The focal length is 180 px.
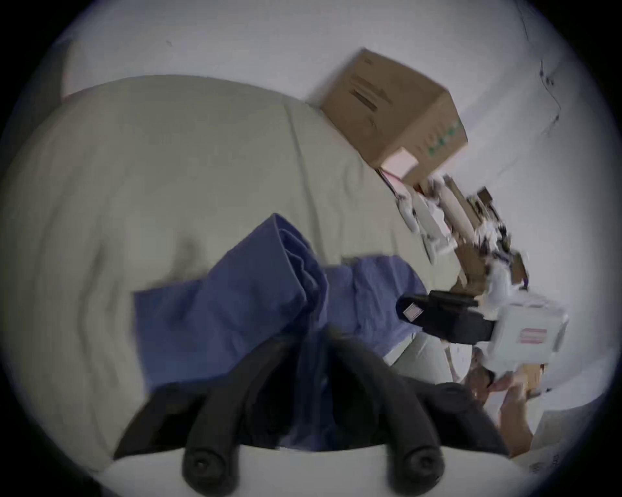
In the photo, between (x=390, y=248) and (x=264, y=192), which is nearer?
(x=264, y=192)

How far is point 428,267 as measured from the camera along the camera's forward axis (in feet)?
1.733

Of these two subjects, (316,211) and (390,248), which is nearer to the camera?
(316,211)

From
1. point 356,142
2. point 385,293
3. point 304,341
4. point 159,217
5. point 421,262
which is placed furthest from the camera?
point 356,142

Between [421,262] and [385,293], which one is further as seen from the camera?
[421,262]

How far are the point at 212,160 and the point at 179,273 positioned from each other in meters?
0.222

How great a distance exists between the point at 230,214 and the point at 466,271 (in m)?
1.561

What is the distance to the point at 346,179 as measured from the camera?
503 millimetres

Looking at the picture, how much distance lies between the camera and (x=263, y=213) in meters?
0.282

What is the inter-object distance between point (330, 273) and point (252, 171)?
0.234 m

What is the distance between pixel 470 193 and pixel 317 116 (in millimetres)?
2792

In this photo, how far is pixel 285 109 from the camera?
60.4cm

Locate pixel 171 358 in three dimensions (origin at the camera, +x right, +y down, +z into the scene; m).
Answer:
(-0.127, 0.099, 0.116)

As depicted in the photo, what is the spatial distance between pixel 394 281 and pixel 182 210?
1.207 ft

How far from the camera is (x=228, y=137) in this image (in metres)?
0.337

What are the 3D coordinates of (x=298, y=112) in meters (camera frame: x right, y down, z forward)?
(-0.054, -0.594, 0.658)

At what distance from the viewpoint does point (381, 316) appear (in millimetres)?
263

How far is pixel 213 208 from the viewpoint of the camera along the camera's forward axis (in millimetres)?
238

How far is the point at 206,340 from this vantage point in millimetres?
141

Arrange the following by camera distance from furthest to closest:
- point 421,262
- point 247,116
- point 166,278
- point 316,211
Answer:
point 421,262
point 247,116
point 316,211
point 166,278

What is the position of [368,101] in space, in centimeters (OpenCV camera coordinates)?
(27.0, -70.0, 66.0)

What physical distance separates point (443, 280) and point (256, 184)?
0.687 metres

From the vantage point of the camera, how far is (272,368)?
0.063 m
